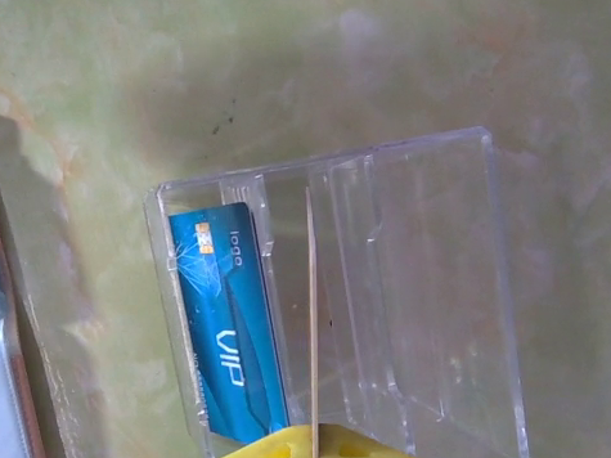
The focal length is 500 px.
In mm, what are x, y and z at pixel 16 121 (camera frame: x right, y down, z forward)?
(-116, -43, 202)

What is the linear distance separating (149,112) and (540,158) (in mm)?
159

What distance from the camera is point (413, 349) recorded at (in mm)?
208

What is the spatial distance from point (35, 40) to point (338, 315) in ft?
0.54

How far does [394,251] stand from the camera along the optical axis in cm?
20.6

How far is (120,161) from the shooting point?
0.20m

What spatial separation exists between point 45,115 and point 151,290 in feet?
0.27

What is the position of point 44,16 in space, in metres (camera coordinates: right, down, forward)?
(-0.103, -0.084, 0.200)

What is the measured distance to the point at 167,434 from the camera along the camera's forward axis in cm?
20.9

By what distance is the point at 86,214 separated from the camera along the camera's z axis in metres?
0.20

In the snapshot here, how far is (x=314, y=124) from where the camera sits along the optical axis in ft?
0.67

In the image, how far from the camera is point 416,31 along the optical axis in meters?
0.20

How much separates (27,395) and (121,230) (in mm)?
79

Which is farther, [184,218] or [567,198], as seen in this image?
[567,198]

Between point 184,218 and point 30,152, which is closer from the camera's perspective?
point 184,218

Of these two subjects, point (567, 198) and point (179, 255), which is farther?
point (567, 198)

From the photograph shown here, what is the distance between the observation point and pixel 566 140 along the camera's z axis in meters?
0.20

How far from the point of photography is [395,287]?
0.679ft

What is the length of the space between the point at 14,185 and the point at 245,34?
0.366ft

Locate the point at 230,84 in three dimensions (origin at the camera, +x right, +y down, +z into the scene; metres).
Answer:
(-0.030, -0.057, 0.202)

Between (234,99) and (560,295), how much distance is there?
15.7 centimetres
